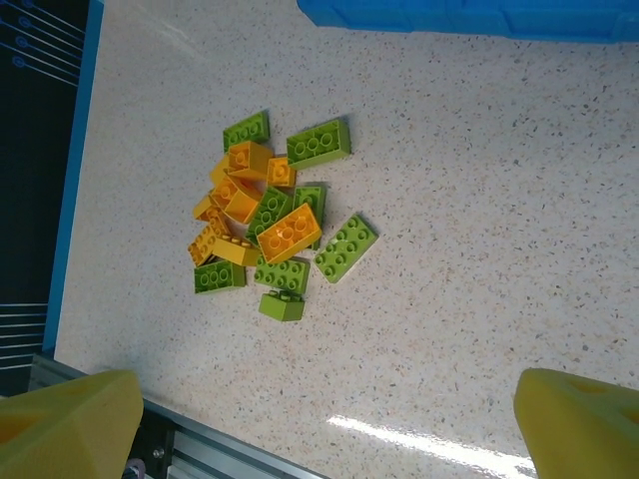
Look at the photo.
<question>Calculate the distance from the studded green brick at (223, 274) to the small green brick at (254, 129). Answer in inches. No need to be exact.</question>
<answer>7</answer>
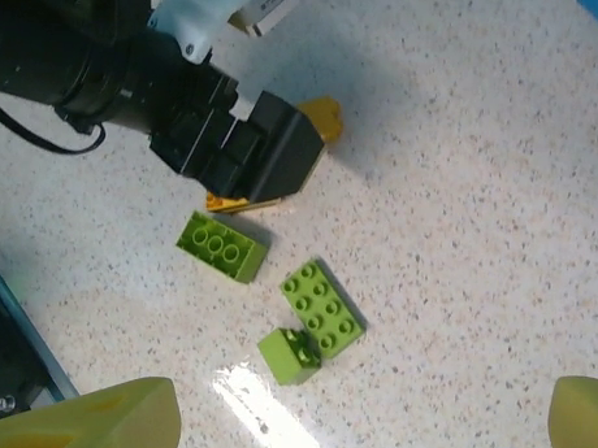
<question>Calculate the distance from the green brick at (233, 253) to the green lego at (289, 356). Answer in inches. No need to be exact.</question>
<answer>4</answer>
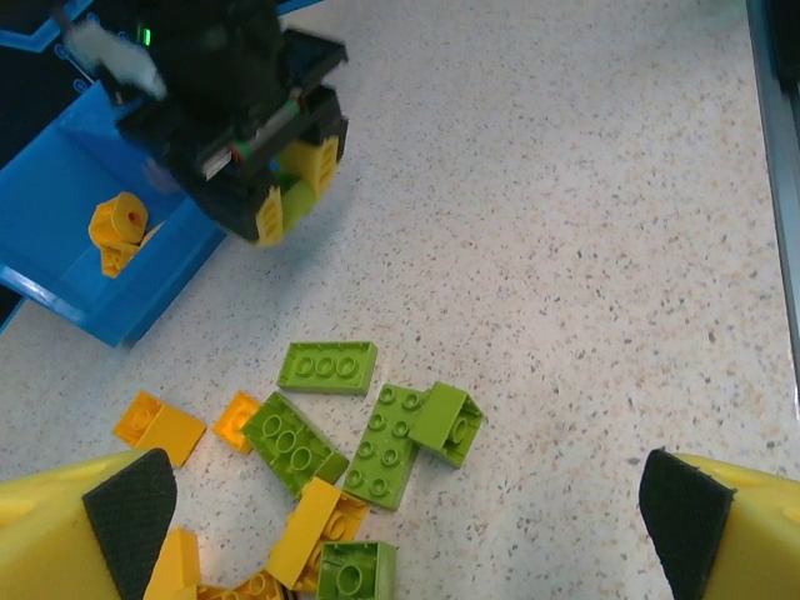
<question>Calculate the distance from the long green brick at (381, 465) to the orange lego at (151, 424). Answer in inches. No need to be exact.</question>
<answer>6</answer>
